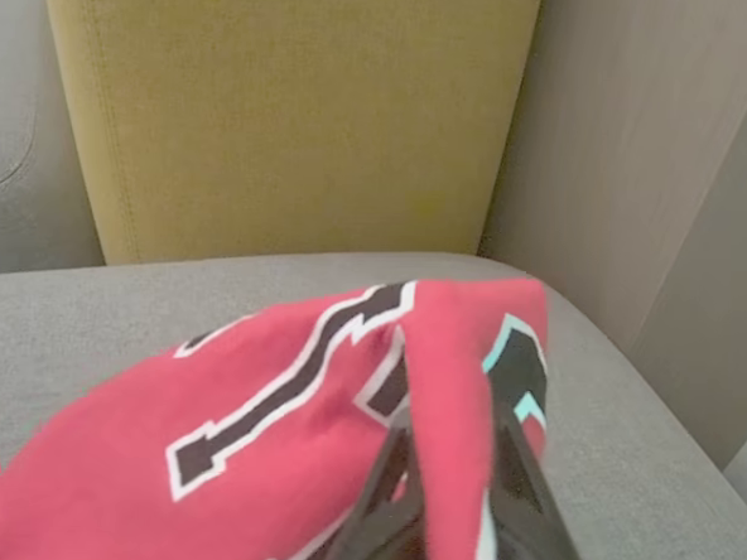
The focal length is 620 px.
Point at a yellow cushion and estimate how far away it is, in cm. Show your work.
Position in the image: (293, 58)
Edges: (59, 65), (525, 65)
Span in pixels = 525 - 59 = 466 px
True span ≈ 29.3 cm
Distance from the camera = focal length × true span / span in pixels = 620 × 29.3 / 466 = 39.0 cm
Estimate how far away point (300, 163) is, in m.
0.414
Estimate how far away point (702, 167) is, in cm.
33.9
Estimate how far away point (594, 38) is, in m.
0.396
